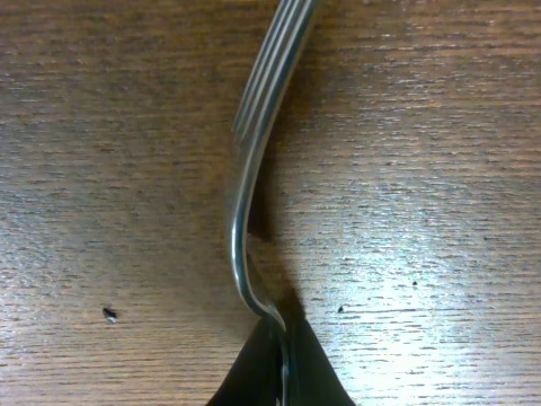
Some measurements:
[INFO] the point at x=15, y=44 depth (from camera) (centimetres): 6.8
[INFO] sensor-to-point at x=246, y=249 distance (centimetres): 8.4
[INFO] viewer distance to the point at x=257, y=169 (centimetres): 7.5
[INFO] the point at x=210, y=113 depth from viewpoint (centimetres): 7.3
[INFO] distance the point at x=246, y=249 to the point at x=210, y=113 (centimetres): 3.1
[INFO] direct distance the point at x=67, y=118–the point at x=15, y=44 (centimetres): 1.5
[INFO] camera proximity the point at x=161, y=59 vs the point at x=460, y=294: point at x=161, y=59
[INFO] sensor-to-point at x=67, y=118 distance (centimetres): 7.4
